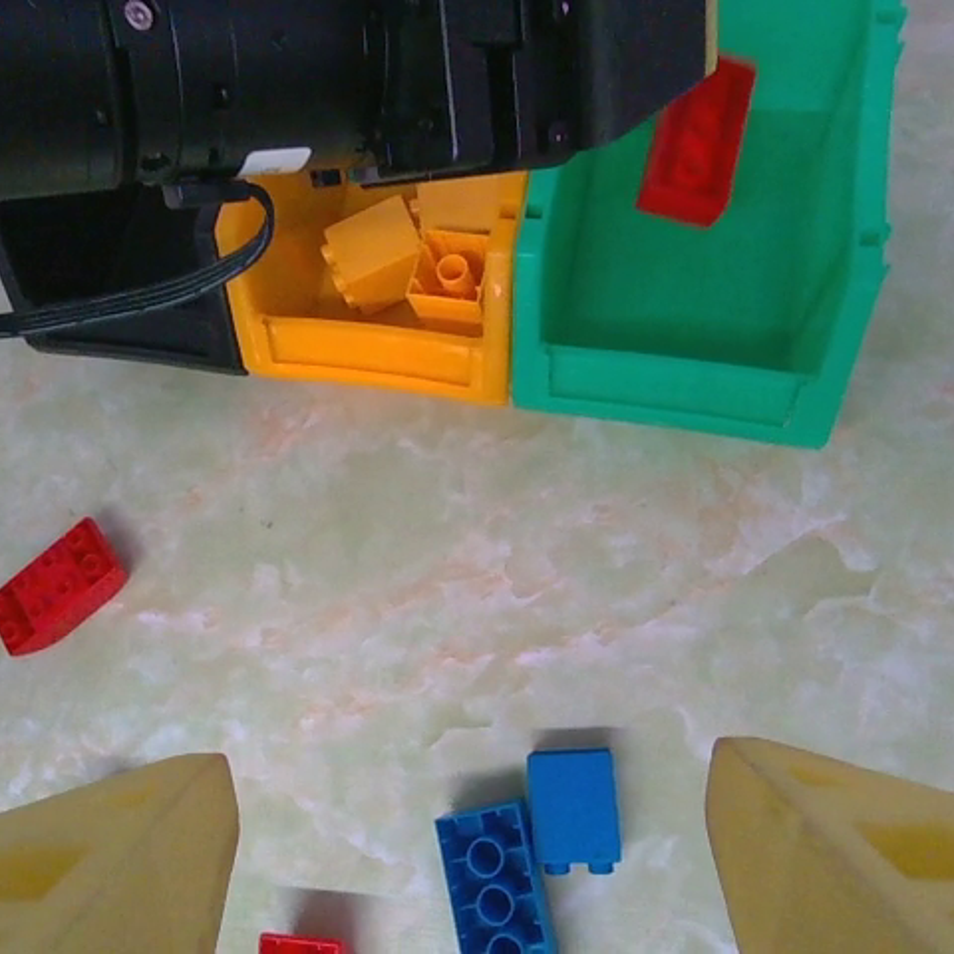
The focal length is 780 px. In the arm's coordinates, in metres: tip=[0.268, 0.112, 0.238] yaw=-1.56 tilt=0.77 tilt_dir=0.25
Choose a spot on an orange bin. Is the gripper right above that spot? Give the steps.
Orange bin: pixel (446, 348)
Where the gripper would land: (596, 740)
Error right in the picture ≈ -0.046 m
Error up in the picture ≈ 0.151 m
Picture right, in the arm's axes = (cos(yaw), sin(yaw)) = (cos(-1.56), sin(-1.56)) = (0.011, -1.000)
Picture up, in the arm's axes = (-sin(yaw), cos(yaw)) = (1.000, 0.011)
Move = error right × picture right + error up × picture up = -0.046 × (0.011, -1.000) + 0.151 × (1.000, 0.011) = (0.150, 0.048) m
Target = tip + move = (0.268, 0.112) + (0.150, 0.048) = (0.418, 0.160) m
Distance to move = √(0.150² + 0.048²) = 0.157 m
Lined up (within 0.02 m)? 0.157 ≥ 0.02, so no
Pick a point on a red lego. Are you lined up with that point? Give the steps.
Red lego: pixel (76, 577)
Where the gripper would land: (596, 740)
Error right in the picture ≈ -0.226 m
Error up in the picture ≈ 0.072 m
Picture right, in the arm's axes = (cos(yaw), sin(yaw)) = (cos(-1.56), sin(-1.56)) = (0.011, -1.000)
Picture up, in the arm's axes = (-sin(yaw), cos(yaw)) = (1.000, 0.011)
Move = error right × picture right + error up × picture up = -0.226 × (0.011, -1.000) + 0.072 × (1.000, 0.011) = (0.070, 0.227) m
Target = tip + move = (0.268, 0.112) + (0.070, 0.227) = (0.338, 0.339) m
Distance to move = √(0.070² + 0.227²) = 0.238 m
Lined up (within 0.02 m)? 0.238 ≥ 0.02, so no
